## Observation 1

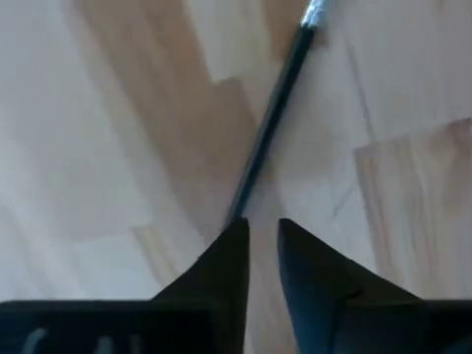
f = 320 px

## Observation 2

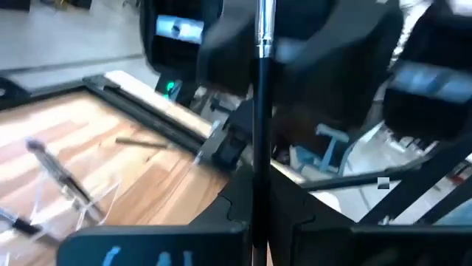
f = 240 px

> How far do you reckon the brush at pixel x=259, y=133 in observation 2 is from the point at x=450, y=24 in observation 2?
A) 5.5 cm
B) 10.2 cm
B
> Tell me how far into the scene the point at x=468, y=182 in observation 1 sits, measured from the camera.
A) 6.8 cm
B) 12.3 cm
B
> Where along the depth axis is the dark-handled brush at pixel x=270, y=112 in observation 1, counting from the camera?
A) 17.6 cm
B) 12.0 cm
B
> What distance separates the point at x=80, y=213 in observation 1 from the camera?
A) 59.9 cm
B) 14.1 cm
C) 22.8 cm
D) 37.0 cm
B
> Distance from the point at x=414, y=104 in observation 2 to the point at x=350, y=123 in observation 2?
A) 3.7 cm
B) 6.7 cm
A
